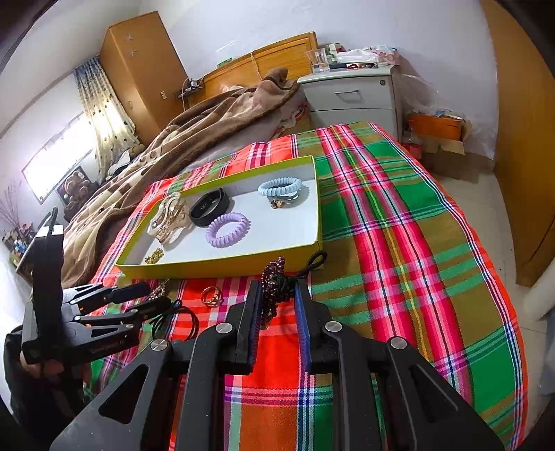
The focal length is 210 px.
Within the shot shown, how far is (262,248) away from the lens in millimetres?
215

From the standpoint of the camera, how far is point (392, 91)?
1.918 feet

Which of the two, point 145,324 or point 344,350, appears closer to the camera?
point 344,350

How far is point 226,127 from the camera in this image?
0.674 m

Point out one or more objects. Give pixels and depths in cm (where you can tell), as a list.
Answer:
- dark beaded bracelet [275, 288]
- grey nightstand [354, 98]: 68.6 cm
- gold ring [210, 296]
- yellow-green tray [221, 267]: 18.8 cm

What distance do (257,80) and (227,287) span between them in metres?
1.524

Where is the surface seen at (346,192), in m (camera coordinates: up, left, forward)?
(0.046, -0.080, 0.232)

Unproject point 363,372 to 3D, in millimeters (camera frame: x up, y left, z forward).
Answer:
(-43, -27, 51)

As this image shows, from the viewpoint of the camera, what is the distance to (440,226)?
15.8cm

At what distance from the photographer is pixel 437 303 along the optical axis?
119 mm

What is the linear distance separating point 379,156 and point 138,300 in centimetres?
37.7

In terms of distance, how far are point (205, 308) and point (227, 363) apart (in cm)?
13.6

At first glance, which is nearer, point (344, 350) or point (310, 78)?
point (344, 350)

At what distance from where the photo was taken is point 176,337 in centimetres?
17.2

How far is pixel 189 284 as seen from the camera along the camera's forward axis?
216 mm

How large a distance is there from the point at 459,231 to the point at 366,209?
10.2cm

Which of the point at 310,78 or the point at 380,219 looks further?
the point at 310,78

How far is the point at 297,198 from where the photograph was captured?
10.00 inches
